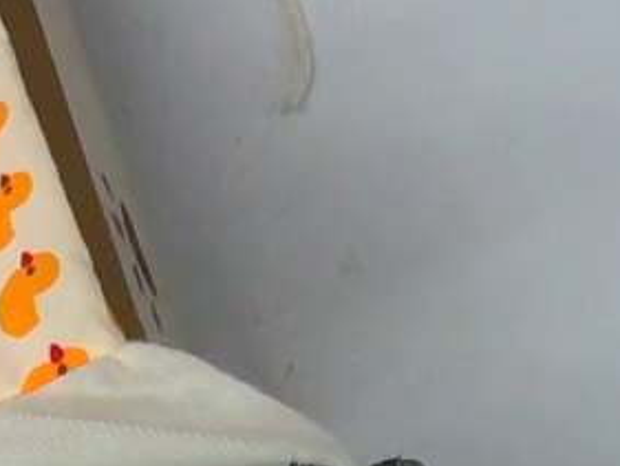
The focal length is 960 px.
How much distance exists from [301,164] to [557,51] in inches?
5.35

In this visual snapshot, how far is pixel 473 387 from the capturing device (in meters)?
0.429

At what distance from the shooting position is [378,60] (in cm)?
46.8

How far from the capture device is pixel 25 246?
0.267m

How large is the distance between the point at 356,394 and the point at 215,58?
0.564 feet

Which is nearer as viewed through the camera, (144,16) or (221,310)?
(221,310)

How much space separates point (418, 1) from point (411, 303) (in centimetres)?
14.8

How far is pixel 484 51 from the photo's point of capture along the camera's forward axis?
1.538ft

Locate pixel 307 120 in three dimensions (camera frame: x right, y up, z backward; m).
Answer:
(0.000, 0.052, -0.461)

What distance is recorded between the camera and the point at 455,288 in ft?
1.444

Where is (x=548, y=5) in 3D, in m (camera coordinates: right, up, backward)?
(0.117, 0.110, -0.474)

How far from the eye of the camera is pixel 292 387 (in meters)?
0.429

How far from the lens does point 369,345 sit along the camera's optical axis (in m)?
0.434

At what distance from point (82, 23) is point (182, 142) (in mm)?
75

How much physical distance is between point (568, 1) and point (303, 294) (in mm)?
194

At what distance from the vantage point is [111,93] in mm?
465

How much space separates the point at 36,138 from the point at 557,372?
0.854 feet

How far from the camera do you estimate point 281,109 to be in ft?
1.518

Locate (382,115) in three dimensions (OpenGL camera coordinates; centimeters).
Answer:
(3.5, 5.4, -46.1)
